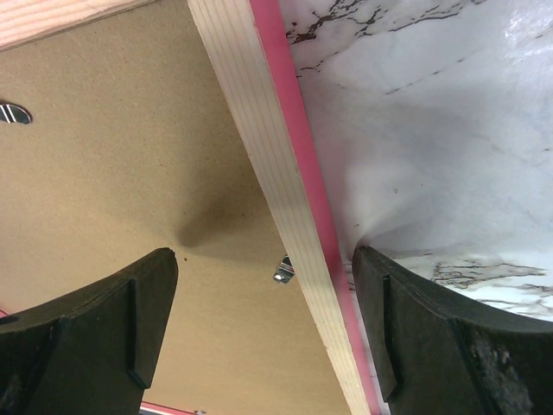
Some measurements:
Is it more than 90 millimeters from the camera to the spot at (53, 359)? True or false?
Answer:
false
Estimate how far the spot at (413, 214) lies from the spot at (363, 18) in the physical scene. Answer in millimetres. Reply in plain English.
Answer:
A straight line from the spot at (363, 18) to the spot at (413, 214) would be 72 millimeters long.
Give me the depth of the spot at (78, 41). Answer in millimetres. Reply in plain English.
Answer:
From where the picture was taken, the spot at (78, 41) is about 106 millimeters away.
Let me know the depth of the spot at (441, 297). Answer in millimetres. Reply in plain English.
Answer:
Along the camera's viewing axis, the spot at (441, 297) is 87 millimeters out.
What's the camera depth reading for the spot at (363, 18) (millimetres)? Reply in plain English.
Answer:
The camera is separated from the spot at (363, 18) by 86 millimeters.
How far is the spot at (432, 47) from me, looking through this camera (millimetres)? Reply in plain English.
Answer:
In this image, the depth of the spot at (432, 47) is roughly 87 millimeters.
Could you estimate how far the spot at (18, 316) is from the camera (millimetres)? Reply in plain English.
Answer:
In camera coordinates, the spot at (18, 316) has a depth of 76 millimeters.
